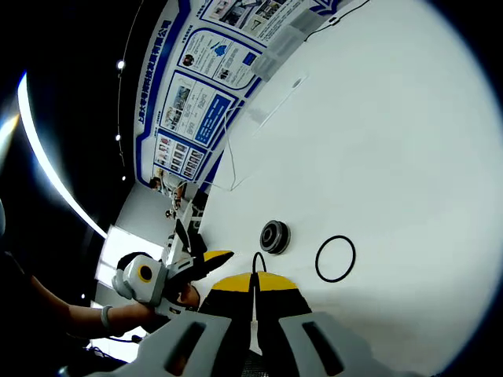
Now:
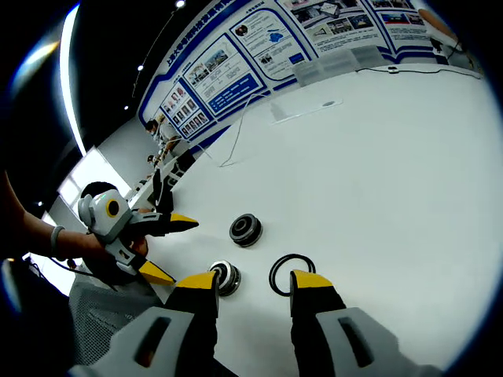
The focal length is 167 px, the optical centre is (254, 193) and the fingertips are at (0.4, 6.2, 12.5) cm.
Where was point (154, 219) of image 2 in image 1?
[189, 265]
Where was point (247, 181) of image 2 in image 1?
[259, 192]
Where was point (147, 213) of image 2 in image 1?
[181, 262]
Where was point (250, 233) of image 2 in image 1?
[279, 238]
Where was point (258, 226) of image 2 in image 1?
[284, 228]
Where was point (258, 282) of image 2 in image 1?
[306, 280]
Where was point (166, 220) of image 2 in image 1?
[200, 262]
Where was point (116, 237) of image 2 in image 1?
[161, 297]
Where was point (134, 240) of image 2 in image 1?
[181, 291]
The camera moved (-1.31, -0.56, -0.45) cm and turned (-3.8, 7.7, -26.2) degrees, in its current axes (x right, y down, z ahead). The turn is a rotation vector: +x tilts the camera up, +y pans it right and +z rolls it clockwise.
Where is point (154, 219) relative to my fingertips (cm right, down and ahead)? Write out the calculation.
In image 1: (189, 265)
Lens distortion: too large to triangulate
Estimated depth ~ 23.4 cm
Right of the camera ~ -16.3 cm
Down from the camera ~ 4.2 cm
From the fingertips = (right, down, depth) - fingertips = (-16.3, 4.2, 23.4) - (0.4, 6.2, 12.5) = (-16.7, -2.0, 10.9) cm
Between the fingers? no
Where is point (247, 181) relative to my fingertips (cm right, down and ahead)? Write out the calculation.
In image 1: (259, 192)
Lens distortion: small
Corrected for the turn = (259, 192) rotated by (3.8, -7.7, 26.2) degrees = (240, 178)
Parallax in x = 240 - 247 = -7 px, too small to triangulate
Estimated depth ~ 33.5 cm
Right of the camera = (x - centre x) * depth / focal length = (247 - 254) * 33.5 / 167 = -1.4 cm
Down from the camera = (y - centre y) * depth / focal length = (181 - 193) * 33.5 / 167 = -2.4 cm
From the fingertips = (right, down, depth) - fingertips = (-1.4, -2.4, 33.5) - (0.4, 6.2, 12.5) = (-1.8, -8.6, 21.0) cm
Between the fingers? no
